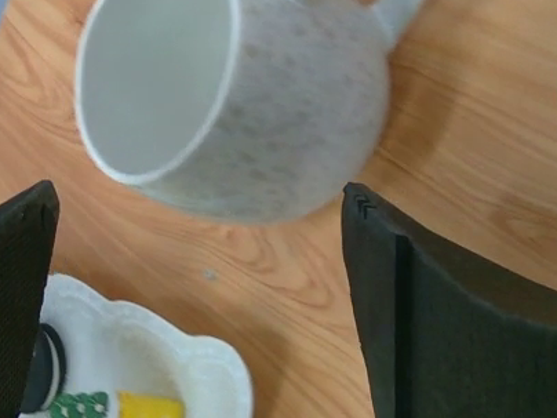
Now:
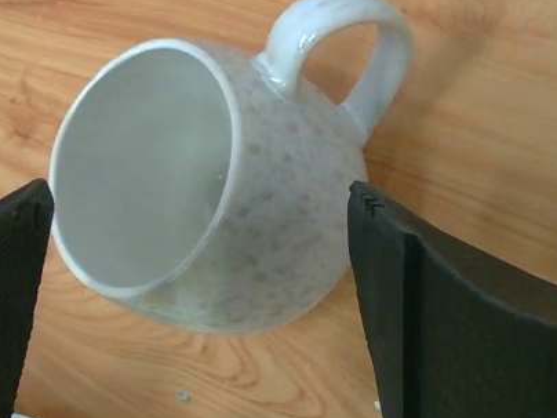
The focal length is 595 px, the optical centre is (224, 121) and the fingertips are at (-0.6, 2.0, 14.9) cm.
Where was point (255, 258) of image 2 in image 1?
[251, 157]
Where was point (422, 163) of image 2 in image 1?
[452, 71]
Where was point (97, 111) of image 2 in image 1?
[120, 7]
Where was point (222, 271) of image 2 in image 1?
[220, 166]
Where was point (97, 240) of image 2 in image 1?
[116, 129]
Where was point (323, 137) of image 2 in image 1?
[334, 41]
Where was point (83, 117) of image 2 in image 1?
[107, 14]
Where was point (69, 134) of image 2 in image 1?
[94, 30]
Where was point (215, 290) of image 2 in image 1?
[215, 184]
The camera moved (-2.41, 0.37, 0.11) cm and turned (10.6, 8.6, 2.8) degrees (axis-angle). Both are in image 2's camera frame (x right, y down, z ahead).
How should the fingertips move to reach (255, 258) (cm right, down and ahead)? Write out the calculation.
In image 1: (251, 157)
Lens distortion: small
Corrected for the turn = (251, 157) rotated by (-10.6, -8.6, -2.8) degrees = (165, 271)
Shift in x = 165 - 255 = -90 px
Pixels from centre = 165 - 224 = -59 px
Depth = (focal length × move right - pixels from centre × move ahead) / shift = (595 × (-2.41) - (-59) × 0.11) / (-90) = (-1433.95 - (-6.49)) / (-90) = -1427.46 / (-90) = 15.9 cm
Right of the camera = (x - centre x) × depth / focal length = (255 - 224) × 15.9 / 595 = 0.8 cm
Down from the camera = (y - centre y) × depth / focal length = (258 - 121) × 15.9 / 595 = 3.7 cm
From the fingertips = (right, down, depth) - fingertips = (0.8, 3.7, 15.9) - (-0.6, 2.0, 14.9) = (1.4, 1.7, 1.0) cm
Between the fingers? maybe
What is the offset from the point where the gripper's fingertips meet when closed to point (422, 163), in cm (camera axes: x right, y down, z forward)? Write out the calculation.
In image 1: (452, 71)
Lens distortion: small
Corrected for the turn = (452, 71) rotated by (-10.6, -8.6, -2.8) degrees = (354, 173)
Shift in x = 354 - 422 = -68 px
Pixels from centre = 354 - 224 = 130 px
Depth = (focal length × move right - pixels from centre × move ahead) / shift = (595 × (-2.41) - 130 × 0.11) / (-68) = (-1433.95 - 14.3) / (-68) = -1448.25 / (-68) = 21.3 cm
Right of the camera = (x - centre x) × depth / focal length = (422 - 224) × 21.3 / 595 = 7.1 cm
Down from the camera = (y - centre y) × depth / focal length = (163 - 121) × 21.3 / 595 = 1.5 cm
From the fingertips = (right, down, depth) - fingertips = (7.1, 1.5, 21.3) - (-0.6, 2.0, 14.9) = (7.7, -0.5, 6.4) cm
Between the fingers? no
